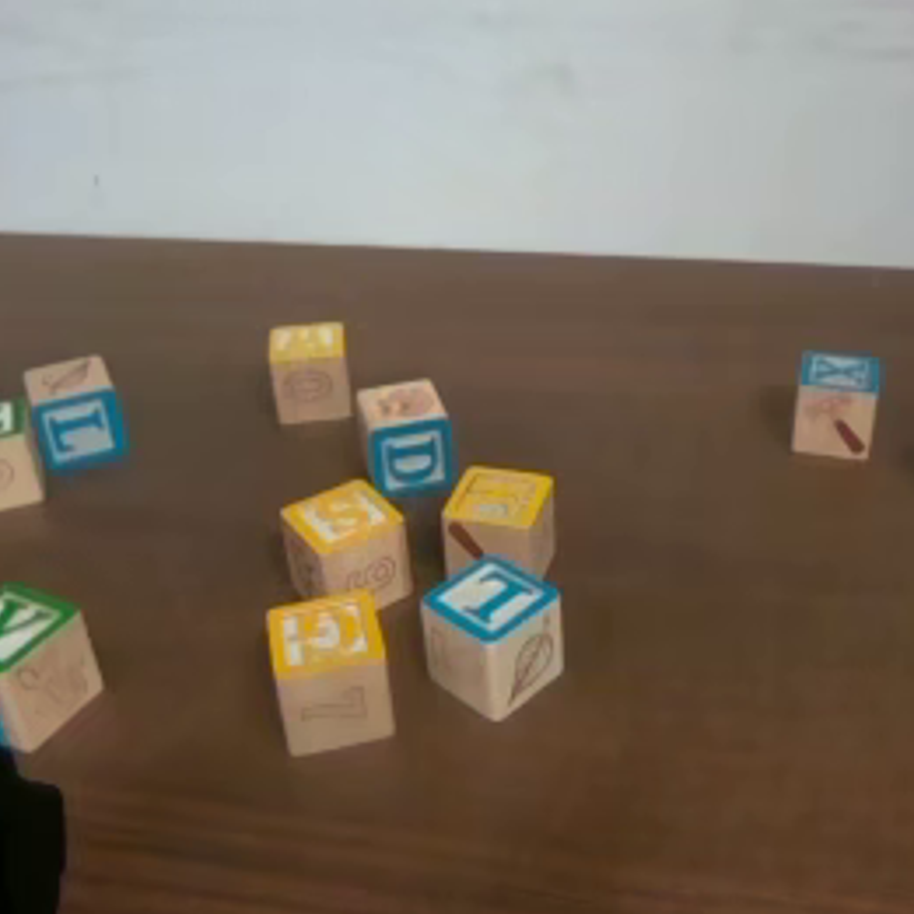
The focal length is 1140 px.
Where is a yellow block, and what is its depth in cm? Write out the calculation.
Position in the image: (323, 632)
Edges: (272, 641), (376, 625)
Apparent size = √((376 - 272)² + (641 - 625)²) = 105 px
Physical size ≈ 2.9 cm
Depth = focal length × physical size / apparent size = 1140 × 2.9 / 105 = 31.5 cm
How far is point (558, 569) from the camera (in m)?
0.396
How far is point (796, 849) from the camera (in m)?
0.295
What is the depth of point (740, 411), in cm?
49.0
